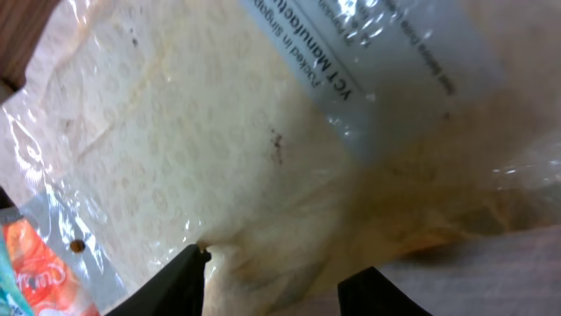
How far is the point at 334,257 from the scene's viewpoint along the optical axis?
9.8 cm

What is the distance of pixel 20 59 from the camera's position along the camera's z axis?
169 millimetres

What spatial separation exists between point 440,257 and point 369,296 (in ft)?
0.145

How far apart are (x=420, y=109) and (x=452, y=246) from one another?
0.154 ft

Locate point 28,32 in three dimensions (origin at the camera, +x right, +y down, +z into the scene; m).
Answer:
(-0.142, -0.071, 0.161)

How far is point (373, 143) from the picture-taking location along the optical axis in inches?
3.36

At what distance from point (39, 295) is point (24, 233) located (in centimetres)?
3.6

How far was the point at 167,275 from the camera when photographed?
0.072m

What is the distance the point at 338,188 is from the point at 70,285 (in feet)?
0.523

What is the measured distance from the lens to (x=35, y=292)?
162mm

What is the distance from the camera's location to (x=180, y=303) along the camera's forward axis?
0.239 ft

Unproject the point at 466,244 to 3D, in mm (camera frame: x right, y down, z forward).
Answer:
(61, 28, 91)

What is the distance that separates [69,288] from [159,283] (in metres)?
0.129

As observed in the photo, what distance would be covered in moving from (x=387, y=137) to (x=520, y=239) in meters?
0.051

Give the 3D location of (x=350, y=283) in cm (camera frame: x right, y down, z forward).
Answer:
(2.0, 3.6, 8.0)

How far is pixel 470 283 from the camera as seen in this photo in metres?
0.091

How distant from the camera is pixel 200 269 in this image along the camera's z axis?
90 millimetres

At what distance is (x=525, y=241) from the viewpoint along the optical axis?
0.277 ft
